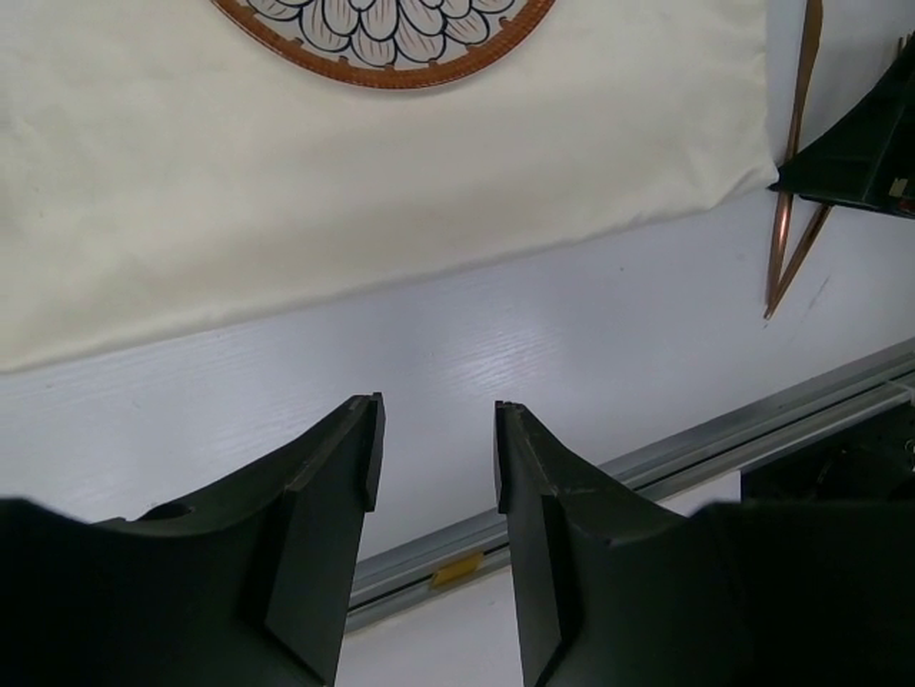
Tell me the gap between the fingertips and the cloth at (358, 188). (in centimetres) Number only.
18.3

